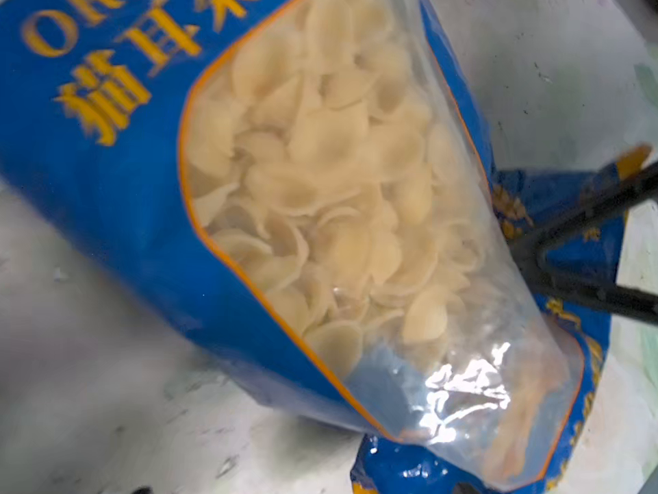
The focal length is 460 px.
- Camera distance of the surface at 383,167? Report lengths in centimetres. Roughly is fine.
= 12
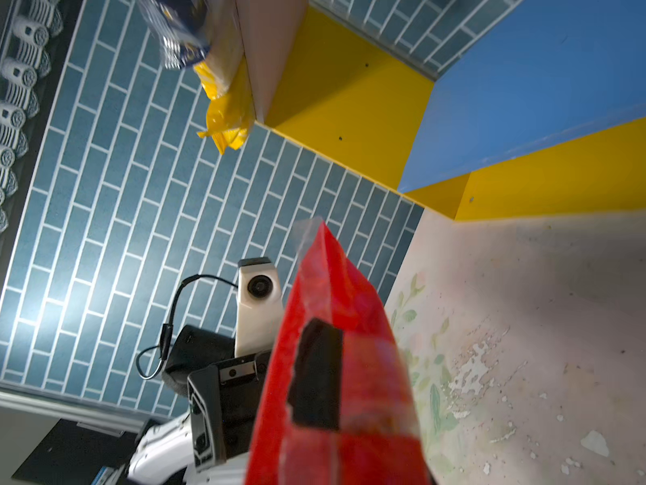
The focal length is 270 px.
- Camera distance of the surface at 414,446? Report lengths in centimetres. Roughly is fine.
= 7
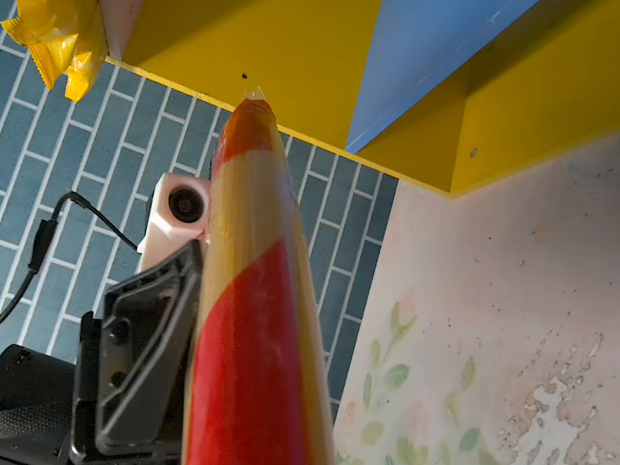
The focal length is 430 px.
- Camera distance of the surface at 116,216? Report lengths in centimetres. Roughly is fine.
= 60
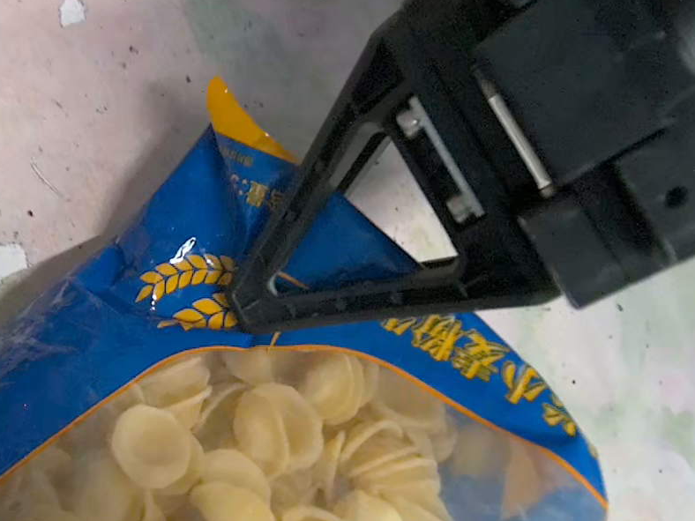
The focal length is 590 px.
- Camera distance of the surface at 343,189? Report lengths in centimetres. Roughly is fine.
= 17
